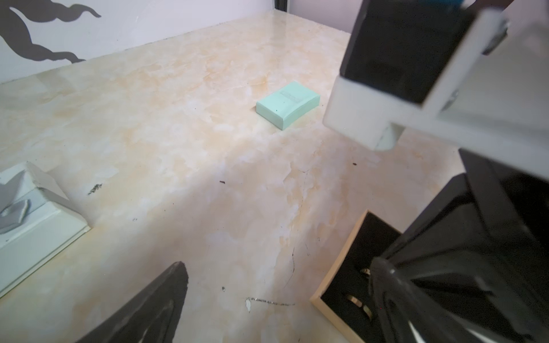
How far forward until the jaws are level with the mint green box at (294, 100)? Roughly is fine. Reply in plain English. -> Only counting the approach direction, the mint green box at (294, 100) is forward of the fingertip plane by 21 centimeters.
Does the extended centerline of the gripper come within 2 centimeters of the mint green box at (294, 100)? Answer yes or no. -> No
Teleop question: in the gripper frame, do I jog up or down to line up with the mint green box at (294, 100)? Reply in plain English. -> In gripper coordinates, the vertical direction toward the mint green box at (294, 100) is up.
